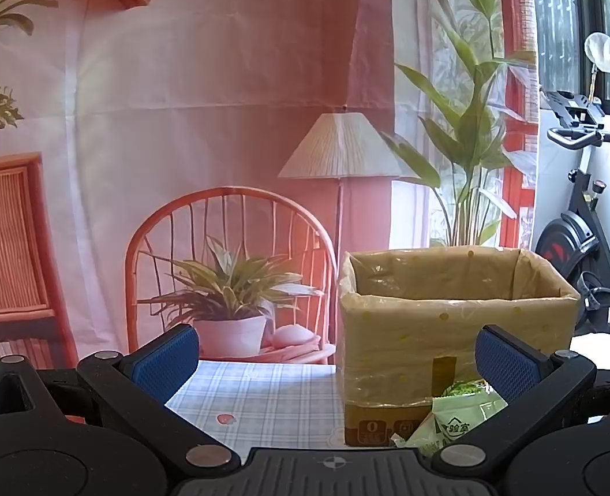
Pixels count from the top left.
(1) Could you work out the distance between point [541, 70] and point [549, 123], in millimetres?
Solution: 433 mm
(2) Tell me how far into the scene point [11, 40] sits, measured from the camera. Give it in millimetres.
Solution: 557 mm
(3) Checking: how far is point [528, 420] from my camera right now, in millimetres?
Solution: 67 mm
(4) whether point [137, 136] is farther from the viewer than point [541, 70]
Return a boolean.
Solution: false
